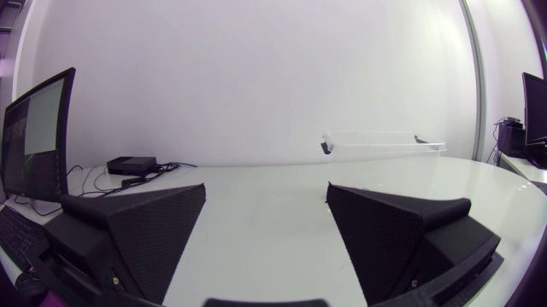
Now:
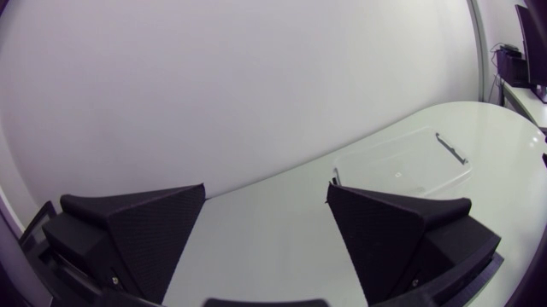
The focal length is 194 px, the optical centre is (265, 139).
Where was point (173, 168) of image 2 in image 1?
[181, 123]
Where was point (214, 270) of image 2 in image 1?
hidden
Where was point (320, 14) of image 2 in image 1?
[346, 45]
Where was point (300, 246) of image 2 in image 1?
[272, 208]
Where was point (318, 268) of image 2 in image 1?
[284, 226]
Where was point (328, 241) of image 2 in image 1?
[301, 210]
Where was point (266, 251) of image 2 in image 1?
[236, 205]
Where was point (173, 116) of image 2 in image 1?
[204, 78]
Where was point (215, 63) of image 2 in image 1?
[256, 51]
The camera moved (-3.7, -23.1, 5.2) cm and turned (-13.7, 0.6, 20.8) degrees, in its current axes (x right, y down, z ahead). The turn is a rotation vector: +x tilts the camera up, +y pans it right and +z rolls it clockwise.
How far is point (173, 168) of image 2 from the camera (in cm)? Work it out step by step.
Same point in image 1: (181, 123)
Lens distortion: too large to triangulate
Depth by eye ≈ 70.5 cm
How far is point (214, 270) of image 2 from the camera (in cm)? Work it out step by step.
Same point in image 1: hidden, so can't triangulate
Depth by eye ≈ 44.8 cm
